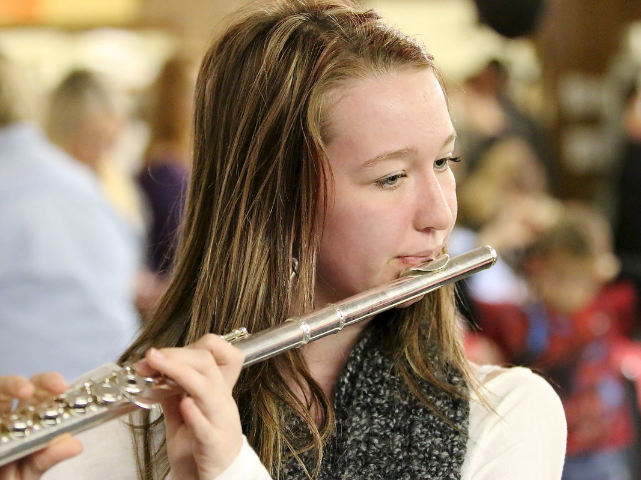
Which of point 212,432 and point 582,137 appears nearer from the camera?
point 212,432

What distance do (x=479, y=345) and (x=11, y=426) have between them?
123 inches

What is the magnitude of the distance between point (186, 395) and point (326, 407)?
0.58 metres

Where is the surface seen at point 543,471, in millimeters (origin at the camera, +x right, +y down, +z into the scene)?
(302, 313, 2322)

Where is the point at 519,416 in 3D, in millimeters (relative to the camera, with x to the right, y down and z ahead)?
(276, 246, 2385)

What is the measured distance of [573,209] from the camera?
6.98m

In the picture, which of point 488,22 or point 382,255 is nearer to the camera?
point 382,255

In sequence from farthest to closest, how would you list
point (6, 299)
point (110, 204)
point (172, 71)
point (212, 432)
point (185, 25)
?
1. point (185, 25)
2. point (172, 71)
3. point (110, 204)
4. point (6, 299)
5. point (212, 432)

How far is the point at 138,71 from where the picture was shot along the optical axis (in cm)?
1071

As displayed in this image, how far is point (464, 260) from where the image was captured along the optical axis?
2.37 metres

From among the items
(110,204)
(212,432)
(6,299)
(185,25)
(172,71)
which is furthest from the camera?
(185,25)

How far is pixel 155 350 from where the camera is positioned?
1.75 m

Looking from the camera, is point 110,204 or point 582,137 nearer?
point 110,204

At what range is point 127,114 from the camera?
1042cm

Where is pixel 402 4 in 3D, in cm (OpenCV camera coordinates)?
(56, -161, 1177)

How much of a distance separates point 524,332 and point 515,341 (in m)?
0.04

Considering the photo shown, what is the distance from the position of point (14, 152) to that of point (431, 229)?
2.52 meters

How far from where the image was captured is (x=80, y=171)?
5.14 metres

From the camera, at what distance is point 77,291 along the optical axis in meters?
4.62

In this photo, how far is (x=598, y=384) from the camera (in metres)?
4.44

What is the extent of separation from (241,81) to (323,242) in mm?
255

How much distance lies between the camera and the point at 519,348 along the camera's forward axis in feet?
16.2

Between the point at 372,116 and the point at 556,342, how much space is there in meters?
2.75
